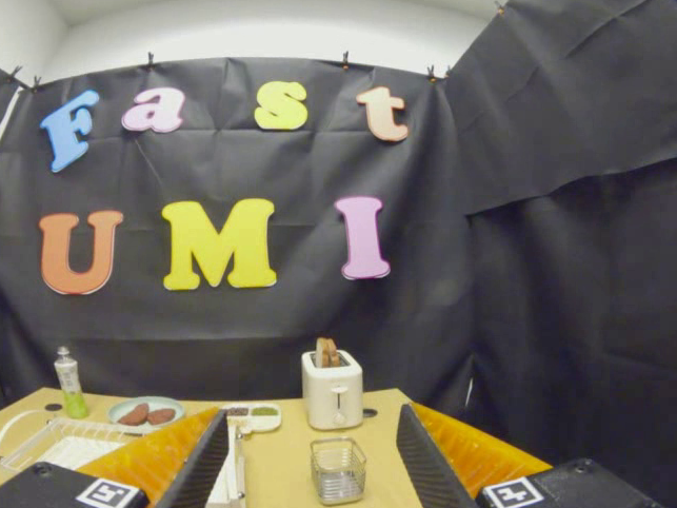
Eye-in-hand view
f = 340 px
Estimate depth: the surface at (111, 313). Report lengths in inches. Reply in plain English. The surface at (111, 313) is at a depth of 34.1 in.
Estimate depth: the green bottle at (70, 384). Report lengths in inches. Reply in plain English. The green bottle at (70, 384) is at a depth of 22.5 in.
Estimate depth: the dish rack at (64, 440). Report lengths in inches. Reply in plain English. The dish rack at (64, 440) is at a depth of 16.4 in.
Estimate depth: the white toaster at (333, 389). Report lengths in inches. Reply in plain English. The white toaster at (333, 389) is at a depth of 26.8 in.
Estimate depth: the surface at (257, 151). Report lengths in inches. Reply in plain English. The surface at (257, 151) is at a depth of 42.5 in.
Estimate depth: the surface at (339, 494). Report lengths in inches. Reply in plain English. The surface at (339, 494) is at a depth of 15.4 in.
